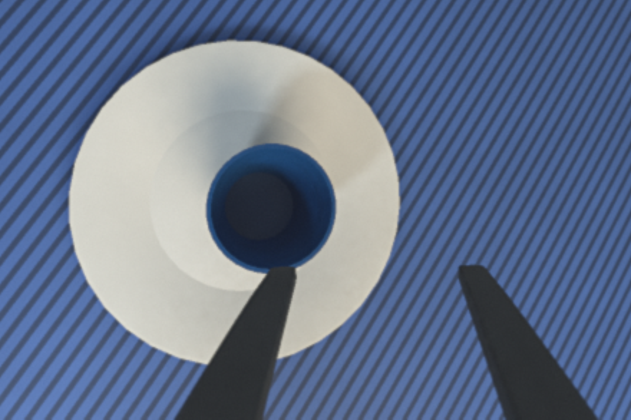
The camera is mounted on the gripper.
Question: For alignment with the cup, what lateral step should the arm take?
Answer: 0.077 meters left

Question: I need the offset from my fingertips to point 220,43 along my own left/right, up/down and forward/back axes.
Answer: 0.114 meters left; 0.032 meters up; 0.326 meters forward

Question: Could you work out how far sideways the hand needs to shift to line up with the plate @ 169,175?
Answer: 0.151 meters left

